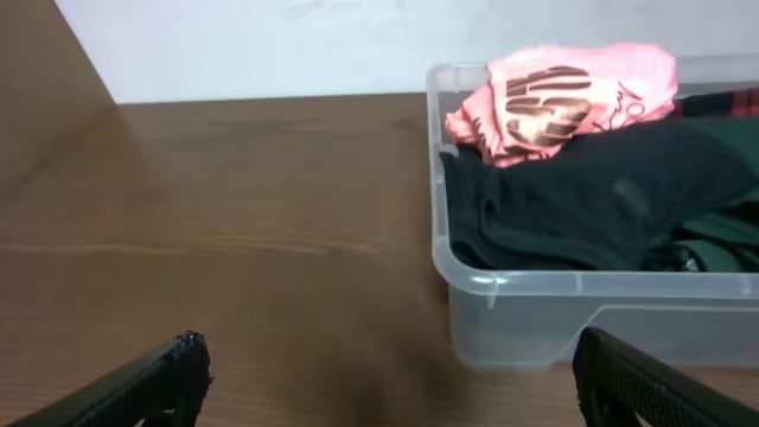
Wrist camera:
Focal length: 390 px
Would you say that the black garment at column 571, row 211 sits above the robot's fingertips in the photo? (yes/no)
Yes.

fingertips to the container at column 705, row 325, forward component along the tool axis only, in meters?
Around 0.12 meters to go.

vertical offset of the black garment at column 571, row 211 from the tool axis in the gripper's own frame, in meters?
For the arm to point straight at the black garment at column 571, row 211, its up/down shift in the gripper frame is 0.03 meters down.

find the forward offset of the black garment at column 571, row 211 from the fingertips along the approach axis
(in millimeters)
I'd say 142 millimeters.

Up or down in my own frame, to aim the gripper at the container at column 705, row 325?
In the gripper's own frame, pointing straight at the container at column 705, row 325 requires the gripper to move down.

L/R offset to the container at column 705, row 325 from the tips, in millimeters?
215 millimeters right to line up with the container at column 705, row 325.

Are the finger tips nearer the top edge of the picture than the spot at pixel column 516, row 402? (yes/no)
Yes.

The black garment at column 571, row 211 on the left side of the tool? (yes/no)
No

